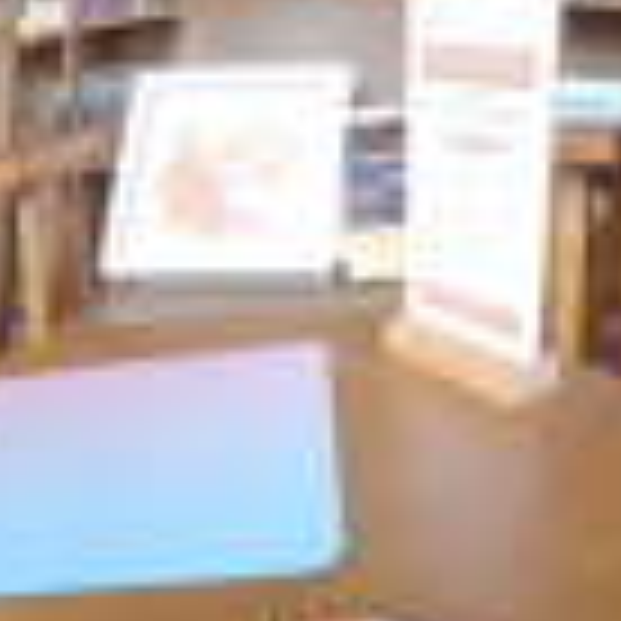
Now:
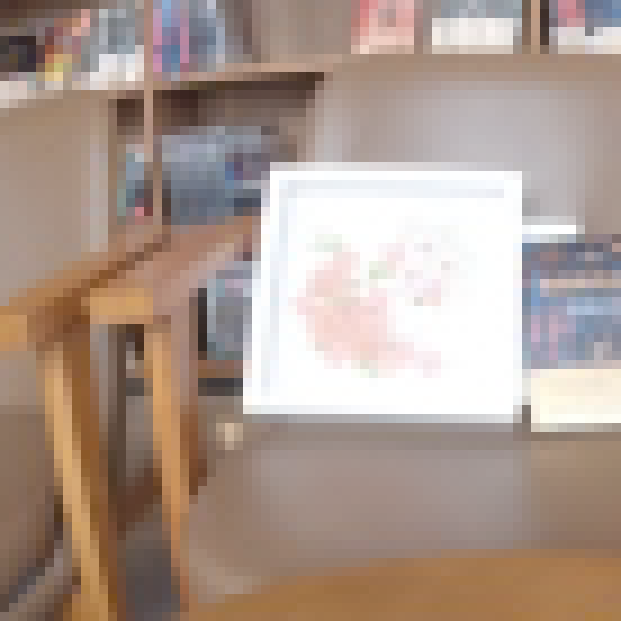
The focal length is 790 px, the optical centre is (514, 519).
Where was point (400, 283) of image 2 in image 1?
[241, 164]
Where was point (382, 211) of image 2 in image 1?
[231, 104]
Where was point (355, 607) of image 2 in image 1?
[103, 346]
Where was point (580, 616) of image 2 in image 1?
[271, 342]
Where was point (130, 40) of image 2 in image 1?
out of view
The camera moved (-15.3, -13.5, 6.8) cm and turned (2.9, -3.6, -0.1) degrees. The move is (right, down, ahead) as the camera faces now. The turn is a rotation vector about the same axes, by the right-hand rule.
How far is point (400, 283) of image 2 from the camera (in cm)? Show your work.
Match in image 1: (241, 164)
Lens distortion: too large to triangulate
Depth ~ 81.9 cm
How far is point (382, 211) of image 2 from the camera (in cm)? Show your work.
Match in image 1: (231, 104)
Lens distortion: too large to triangulate
Depth ~ 82.2 cm
